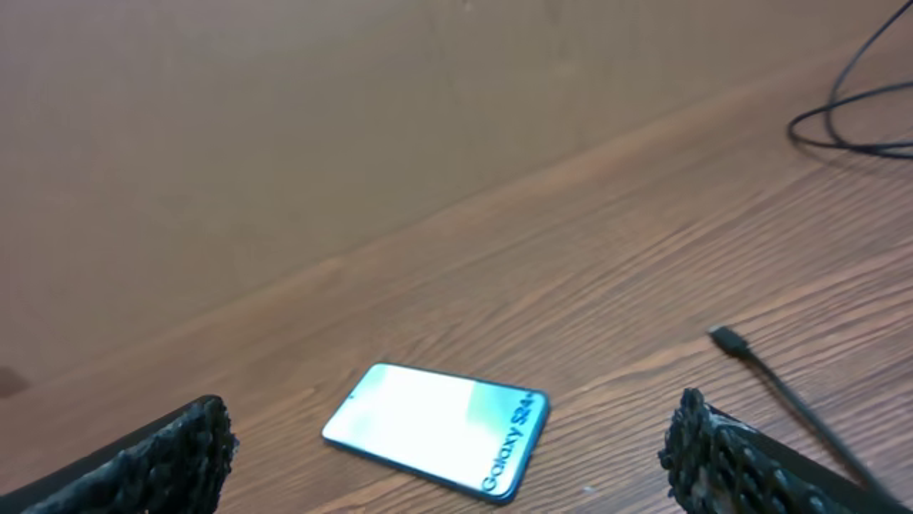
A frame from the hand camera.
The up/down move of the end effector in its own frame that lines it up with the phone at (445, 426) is 16.1 centimeters down.
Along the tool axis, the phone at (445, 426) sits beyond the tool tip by 15.4 centimeters.
